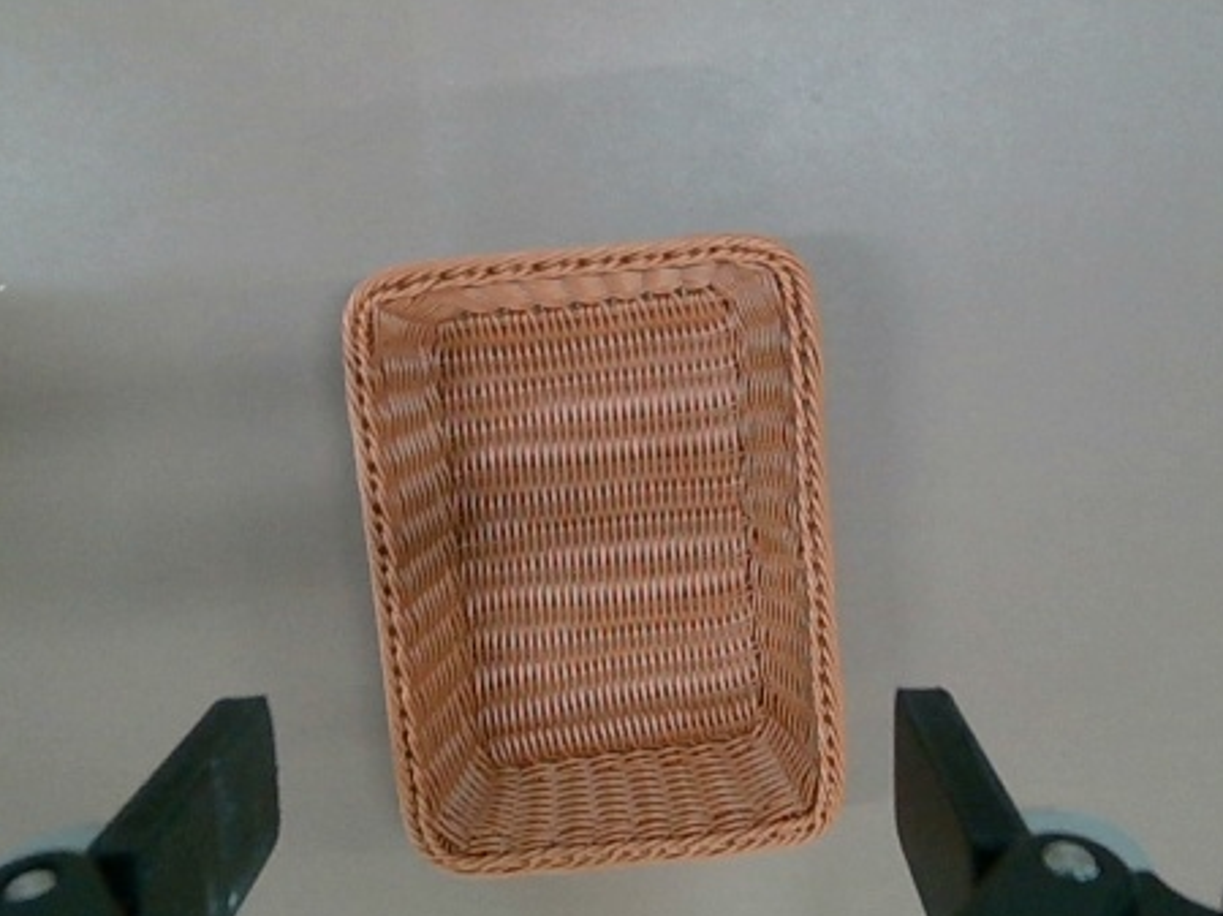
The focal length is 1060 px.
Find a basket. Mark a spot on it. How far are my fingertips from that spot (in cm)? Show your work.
Where the fingertips would meet: at (586, 710), depth ≈ 16.4 cm
Basket: at (591, 447), depth ≈ 60.8 cm
Forward = object depth − fingertip depth = 60.8 − 16.4 = 44.4 cm
Right of the fingertips ≈ -2.7 cm
Down from the fingertips ≈ 0.9 cm
Distance = √(forward² + right² + down²) = √(44.4² + (-2.7)² + 0.9²) = 44.5 cm
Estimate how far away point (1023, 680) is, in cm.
62.8
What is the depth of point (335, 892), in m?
0.642
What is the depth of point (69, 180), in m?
0.591
